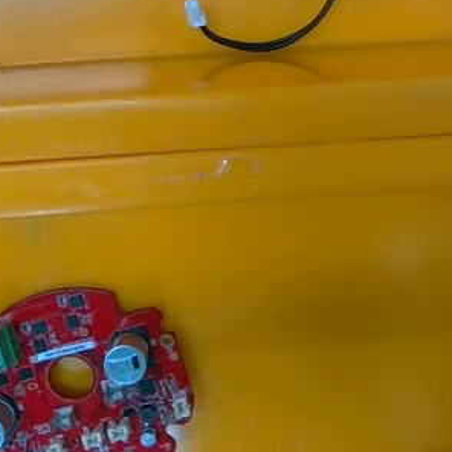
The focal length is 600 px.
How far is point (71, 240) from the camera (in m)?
0.232
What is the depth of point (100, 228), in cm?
23.0
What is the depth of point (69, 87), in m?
0.173
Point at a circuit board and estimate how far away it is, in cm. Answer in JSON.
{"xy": [109, 437], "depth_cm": 24.6}
